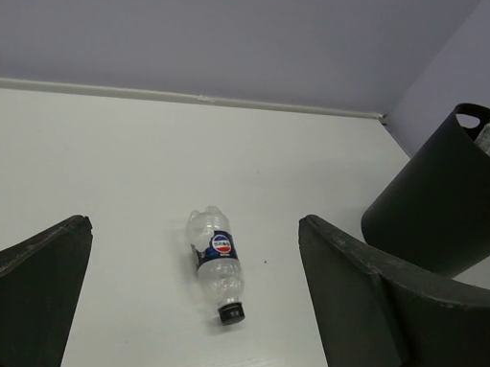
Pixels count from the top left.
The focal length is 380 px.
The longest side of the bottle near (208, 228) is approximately 14.7 cm.
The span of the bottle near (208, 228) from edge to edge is 5.4 cm.
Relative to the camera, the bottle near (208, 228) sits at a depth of 49.4 cm.
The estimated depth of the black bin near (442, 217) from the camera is 53.4 cm.
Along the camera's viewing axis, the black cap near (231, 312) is 44.8 cm out.
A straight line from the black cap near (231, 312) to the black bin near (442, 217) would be 33.7 cm long.
